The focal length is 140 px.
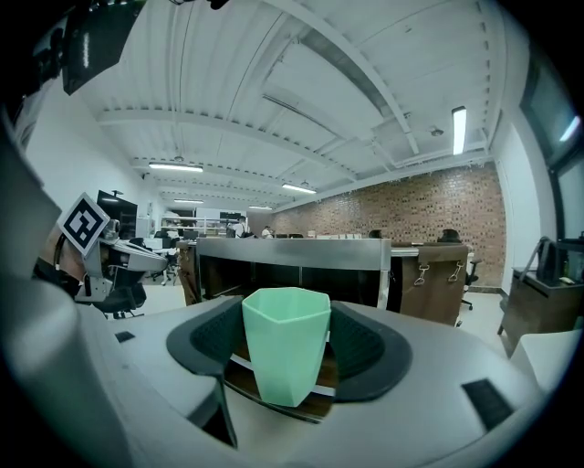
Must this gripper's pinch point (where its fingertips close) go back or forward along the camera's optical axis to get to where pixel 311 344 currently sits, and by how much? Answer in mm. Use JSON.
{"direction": "back", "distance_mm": 31}

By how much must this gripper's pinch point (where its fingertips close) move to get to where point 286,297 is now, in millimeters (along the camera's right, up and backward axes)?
(5, -2, -5)

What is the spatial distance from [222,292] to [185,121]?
2.315 m

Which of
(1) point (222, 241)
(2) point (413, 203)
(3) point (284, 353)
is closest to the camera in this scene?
(3) point (284, 353)

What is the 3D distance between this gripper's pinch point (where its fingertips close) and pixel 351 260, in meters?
0.282

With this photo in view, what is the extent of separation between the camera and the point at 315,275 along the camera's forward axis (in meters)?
0.806

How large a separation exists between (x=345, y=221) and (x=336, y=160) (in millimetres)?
1805

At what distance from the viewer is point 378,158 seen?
7.277 ft

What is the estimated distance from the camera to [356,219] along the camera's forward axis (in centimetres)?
369.6

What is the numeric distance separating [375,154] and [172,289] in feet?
15.485

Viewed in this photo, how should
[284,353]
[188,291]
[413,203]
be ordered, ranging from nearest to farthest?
1. [284,353]
2. [188,291]
3. [413,203]

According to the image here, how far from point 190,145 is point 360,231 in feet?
14.997

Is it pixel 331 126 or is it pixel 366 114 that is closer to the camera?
pixel 366 114

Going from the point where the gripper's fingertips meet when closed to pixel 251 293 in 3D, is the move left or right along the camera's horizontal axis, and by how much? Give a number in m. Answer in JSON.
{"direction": "left", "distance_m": 0.203}

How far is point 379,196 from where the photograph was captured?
3.166m

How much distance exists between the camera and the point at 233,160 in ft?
9.548

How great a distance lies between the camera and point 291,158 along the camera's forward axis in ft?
9.711

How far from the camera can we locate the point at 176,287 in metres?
2.274

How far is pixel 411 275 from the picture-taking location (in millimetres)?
293

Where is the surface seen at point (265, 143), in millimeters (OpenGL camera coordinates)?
(-419, 1570, -2168)

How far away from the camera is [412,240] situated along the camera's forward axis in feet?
8.263

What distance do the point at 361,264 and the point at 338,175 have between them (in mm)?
3988

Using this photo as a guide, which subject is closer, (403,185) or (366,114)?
(366,114)

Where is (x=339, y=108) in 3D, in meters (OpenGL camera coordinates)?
(0.599, 1.463, -1.236)

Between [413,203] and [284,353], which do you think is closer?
[284,353]

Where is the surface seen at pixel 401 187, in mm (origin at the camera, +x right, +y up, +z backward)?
(2718, 1095, -2712)

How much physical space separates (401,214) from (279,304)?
12.428 ft
